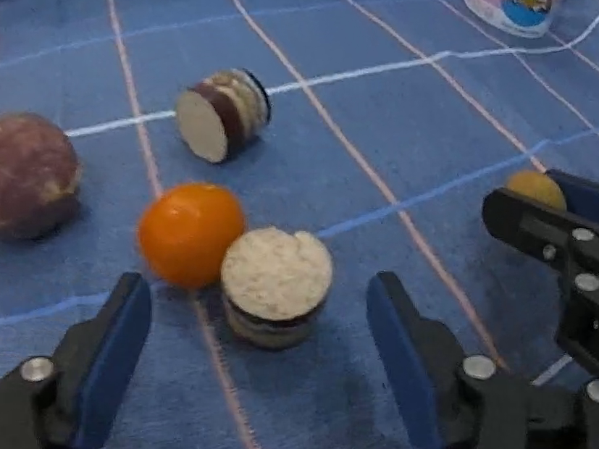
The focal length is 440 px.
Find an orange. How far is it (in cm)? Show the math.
Position in the image: (190, 233)
Edges: (162, 279), (214, 185)
Apparent span = sqrt((214 - 162)^2 + (279 - 185)^2) = 107 px
Physical span: about 3.5 cm
Distance from the camera = focal length * physical span / apparent span = 440 * 3.5 / 107 = 14.4 cm
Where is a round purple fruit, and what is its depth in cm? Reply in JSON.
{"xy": [18, 175], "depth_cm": 13.4}
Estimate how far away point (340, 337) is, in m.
0.137
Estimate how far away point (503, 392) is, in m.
0.063
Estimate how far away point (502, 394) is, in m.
0.063
